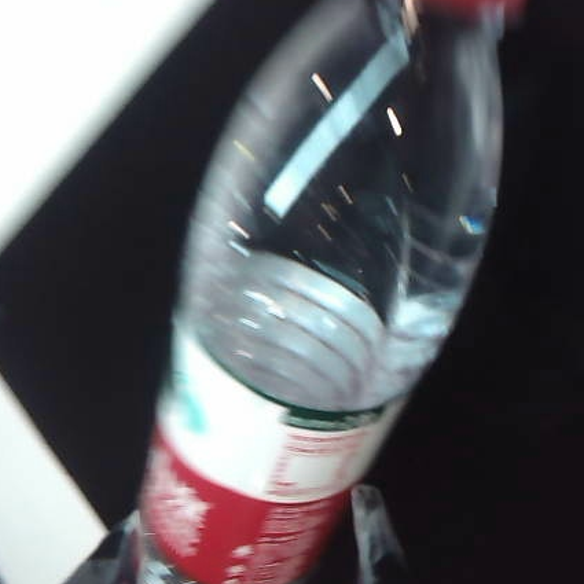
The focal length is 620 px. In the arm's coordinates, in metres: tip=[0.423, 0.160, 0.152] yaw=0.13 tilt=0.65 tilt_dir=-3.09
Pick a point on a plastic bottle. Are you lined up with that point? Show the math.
Plastic bottle: at (345, 206)
Where the gripper would land if lowered vertically: (506, 290)
Gap right in the picture ≈ -0.021 m
Gap up in the picture ≈ 0.032 m
Picture right, in the arm's axes = (cos(yaw), sin(yaw)) = (cos(0.13), sin(0.13)) = (0.992, 0.130)
Picture up, in the arm's axes = (-sin(yaw), cos(yaw)) = (-0.130, 0.992)
Move = gap right × picture right + gap up × picture up = -0.021 × (0.992, 0.130) + 0.032 × (-0.130, 0.992) = (-0.025, 0.029) m
New position = tip + move = (0.423, 0.160) + (-0.025, 0.029) = (0.398, 0.189) m
Length of the move = √((-0.025)² + 0.029²) = 0.038 m
Lined up (within 0.02 m)? 0.038 ≥ 0.02, so no
